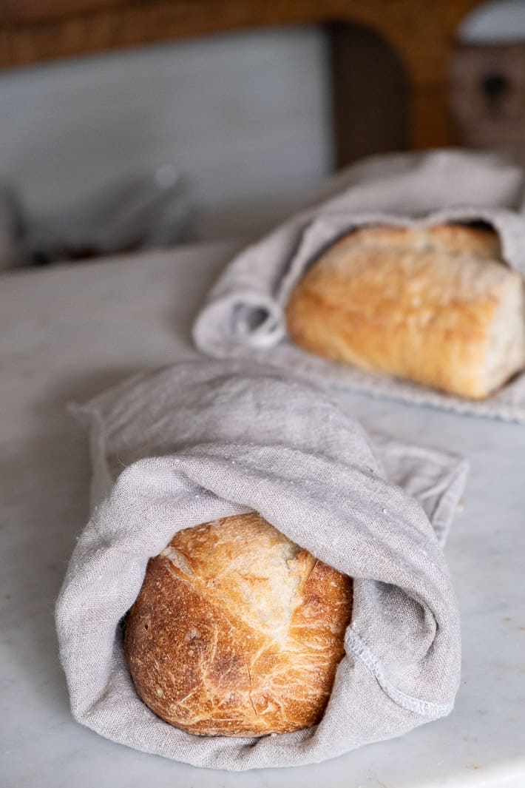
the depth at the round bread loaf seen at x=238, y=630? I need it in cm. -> 84.9
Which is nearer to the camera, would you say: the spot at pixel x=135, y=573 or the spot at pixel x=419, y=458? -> spot at pixel x=135, y=573
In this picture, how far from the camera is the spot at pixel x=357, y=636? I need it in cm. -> 83.9
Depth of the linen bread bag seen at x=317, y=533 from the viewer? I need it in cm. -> 84.1
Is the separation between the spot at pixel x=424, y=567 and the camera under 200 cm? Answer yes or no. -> yes
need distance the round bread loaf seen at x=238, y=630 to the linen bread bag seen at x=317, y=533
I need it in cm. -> 7.5
